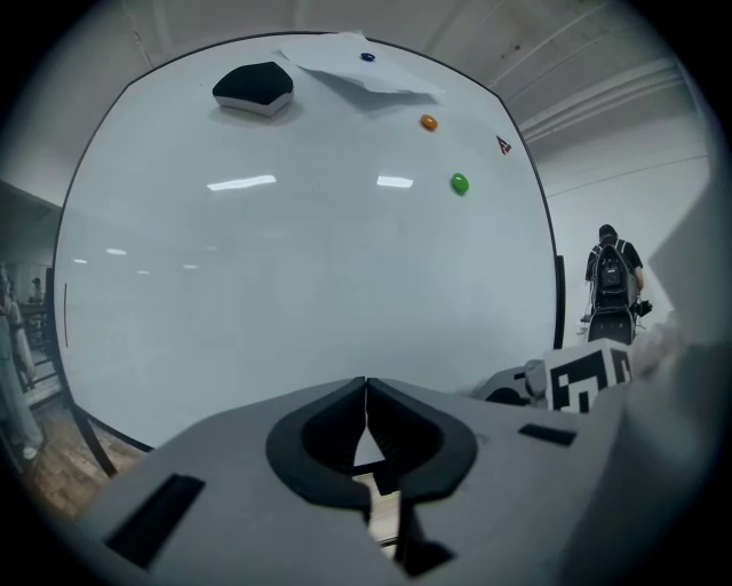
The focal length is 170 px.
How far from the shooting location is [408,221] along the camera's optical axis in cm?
19.4

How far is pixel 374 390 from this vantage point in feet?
0.305

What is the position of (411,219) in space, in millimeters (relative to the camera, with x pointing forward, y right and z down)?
(195, 53, -89)

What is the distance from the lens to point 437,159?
208 mm

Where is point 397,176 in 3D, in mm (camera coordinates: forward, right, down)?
(192, 39, -146)

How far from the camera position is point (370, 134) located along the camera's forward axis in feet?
0.600

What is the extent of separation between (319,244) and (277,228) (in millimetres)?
48

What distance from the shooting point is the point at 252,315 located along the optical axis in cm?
15.5

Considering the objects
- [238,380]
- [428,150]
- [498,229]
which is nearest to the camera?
[238,380]

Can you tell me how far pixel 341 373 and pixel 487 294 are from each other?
0.229 meters

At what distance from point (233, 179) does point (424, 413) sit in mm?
264

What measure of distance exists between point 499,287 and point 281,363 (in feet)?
1.033

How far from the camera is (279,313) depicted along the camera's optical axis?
16.2 centimetres

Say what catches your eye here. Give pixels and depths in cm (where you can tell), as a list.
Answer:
- black eraser [254, 86]
- green magnet [460, 184]: 20.7 cm
- whiteboard [286, 286]: 16.3 cm

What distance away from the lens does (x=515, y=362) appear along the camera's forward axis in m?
0.249

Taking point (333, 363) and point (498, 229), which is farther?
point (498, 229)

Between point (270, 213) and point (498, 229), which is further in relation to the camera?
point (498, 229)

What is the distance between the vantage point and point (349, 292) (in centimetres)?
17.8
